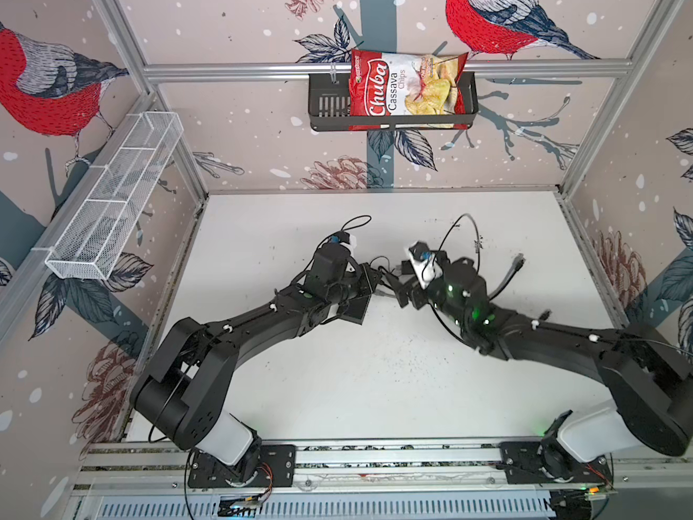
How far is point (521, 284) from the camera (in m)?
1.023
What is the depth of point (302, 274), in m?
0.714
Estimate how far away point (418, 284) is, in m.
0.757
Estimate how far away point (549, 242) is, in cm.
111.6
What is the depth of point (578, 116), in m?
1.095
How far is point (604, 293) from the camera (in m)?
1.034
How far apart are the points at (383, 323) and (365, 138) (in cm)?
55.0
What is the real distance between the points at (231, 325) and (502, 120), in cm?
94.4
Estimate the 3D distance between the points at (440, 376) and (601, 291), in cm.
51.3
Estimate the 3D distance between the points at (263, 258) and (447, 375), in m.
0.575
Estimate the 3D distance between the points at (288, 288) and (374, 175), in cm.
66.4
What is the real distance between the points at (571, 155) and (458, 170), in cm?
34.8
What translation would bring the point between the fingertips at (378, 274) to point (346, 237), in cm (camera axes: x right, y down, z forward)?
-7.2, -8.7, -5.4
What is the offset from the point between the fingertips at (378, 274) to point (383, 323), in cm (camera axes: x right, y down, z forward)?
1.2, 12.8, 5.4
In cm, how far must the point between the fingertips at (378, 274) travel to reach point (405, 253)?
15.5
